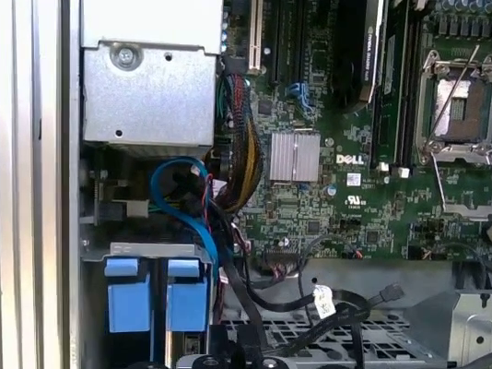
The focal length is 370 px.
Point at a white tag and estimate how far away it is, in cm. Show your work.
Pixel: (323, 295)
Edge pixels: (320, 285), (327, 316)
Apparent size = sqrt((327 - 320)^2 + (316 - 285)^2) = 32 px
Actual size ≈ 2.0 cm
Distance from the camera = focal length * actual size / apparent size = 370 * 2.0 / 32 = 23.1 cm
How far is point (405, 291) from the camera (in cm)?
35.9
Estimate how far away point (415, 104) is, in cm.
32.4
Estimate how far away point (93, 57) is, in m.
0.17
